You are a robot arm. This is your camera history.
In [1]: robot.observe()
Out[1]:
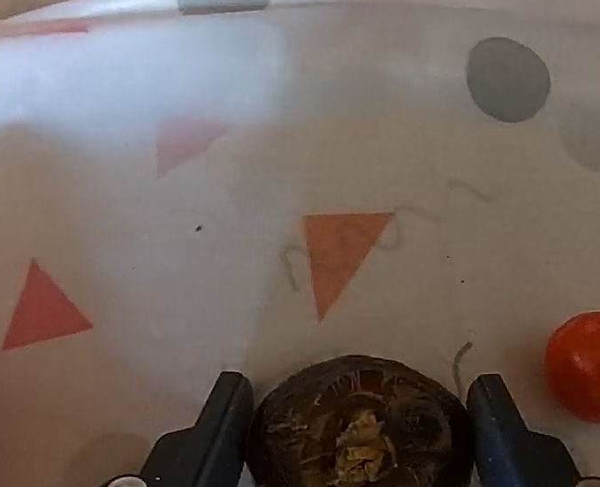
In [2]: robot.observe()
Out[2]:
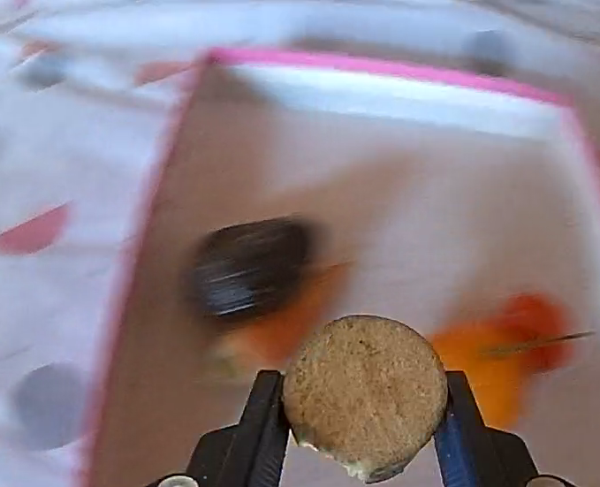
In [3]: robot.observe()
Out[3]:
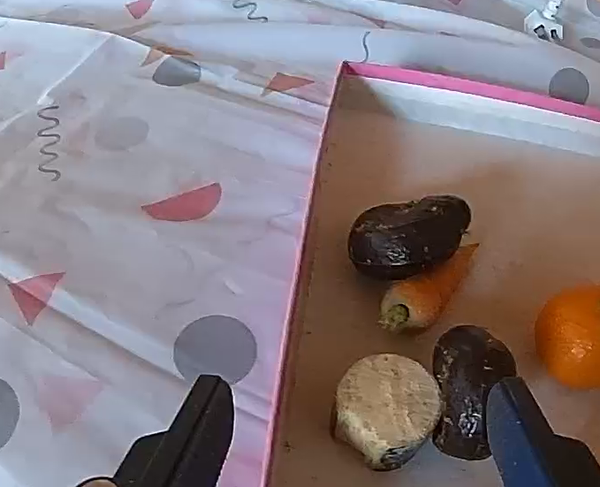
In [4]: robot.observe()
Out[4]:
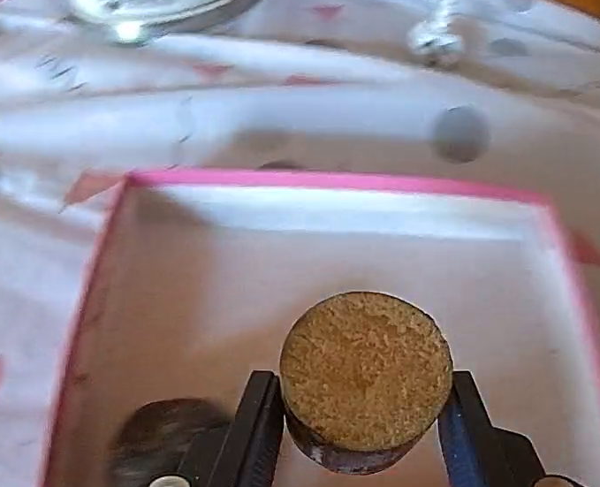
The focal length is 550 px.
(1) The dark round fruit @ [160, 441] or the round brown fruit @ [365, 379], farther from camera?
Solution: The dark round fruit is the farther one.
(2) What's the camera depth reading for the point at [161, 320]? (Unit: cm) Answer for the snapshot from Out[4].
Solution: 21.0 centimeters, roughly.
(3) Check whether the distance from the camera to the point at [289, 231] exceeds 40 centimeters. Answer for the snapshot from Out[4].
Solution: no
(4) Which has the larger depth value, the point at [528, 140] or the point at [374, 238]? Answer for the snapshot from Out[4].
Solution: The point at [528, 140] is deeper.
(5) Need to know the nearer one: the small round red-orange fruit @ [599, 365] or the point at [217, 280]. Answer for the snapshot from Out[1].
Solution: The nearer one is the small round red-orange fruit @ [599, 365].
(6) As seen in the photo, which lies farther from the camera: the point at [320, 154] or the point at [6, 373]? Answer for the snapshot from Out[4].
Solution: It would be the point at [320, 154].
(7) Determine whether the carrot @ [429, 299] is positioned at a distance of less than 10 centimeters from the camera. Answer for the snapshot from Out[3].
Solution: no
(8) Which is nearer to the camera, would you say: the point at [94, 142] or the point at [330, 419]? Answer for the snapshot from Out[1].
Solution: The point at [330, 419], by the look of it.
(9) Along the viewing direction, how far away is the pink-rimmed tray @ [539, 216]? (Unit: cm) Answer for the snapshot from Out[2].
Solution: I'd say 23.5 centimeters.
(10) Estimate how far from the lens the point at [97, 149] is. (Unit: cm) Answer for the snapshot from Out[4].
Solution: It's about 27.5 centimeters away.
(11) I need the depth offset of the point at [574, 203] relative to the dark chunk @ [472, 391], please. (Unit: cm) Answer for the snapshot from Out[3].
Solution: That's about 11.4 centimeters.
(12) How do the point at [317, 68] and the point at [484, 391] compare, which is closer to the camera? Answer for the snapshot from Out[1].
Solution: the point at [484, 391]
